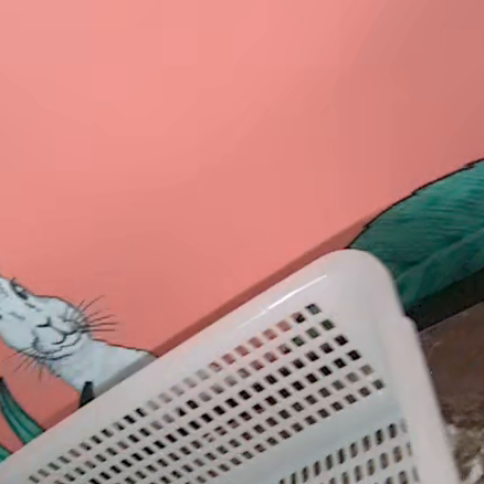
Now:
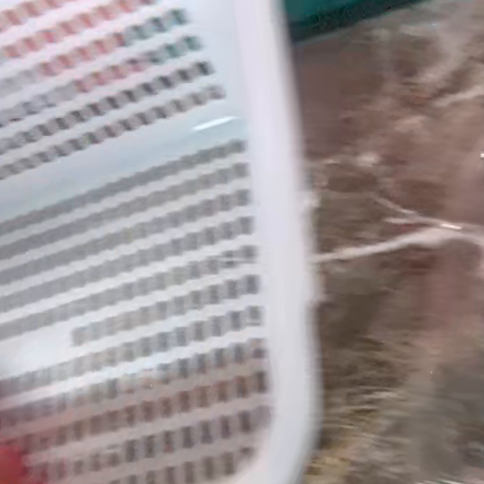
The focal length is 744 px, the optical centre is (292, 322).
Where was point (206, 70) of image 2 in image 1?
[367, 371]
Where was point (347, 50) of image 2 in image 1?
out of view
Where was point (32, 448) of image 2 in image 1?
out of view
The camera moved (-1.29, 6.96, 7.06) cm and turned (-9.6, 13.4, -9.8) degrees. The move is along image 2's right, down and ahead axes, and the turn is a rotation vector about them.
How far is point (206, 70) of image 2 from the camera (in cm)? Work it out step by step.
In image 1: (367, 371)
Lens distortion: small, but non-square pixels can throw off triangulation
Depth ≈ 36.6 cm
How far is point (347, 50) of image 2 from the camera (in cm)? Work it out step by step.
In image 1: out of view, so can't triangulate
Depth ≈ 39.5 cm
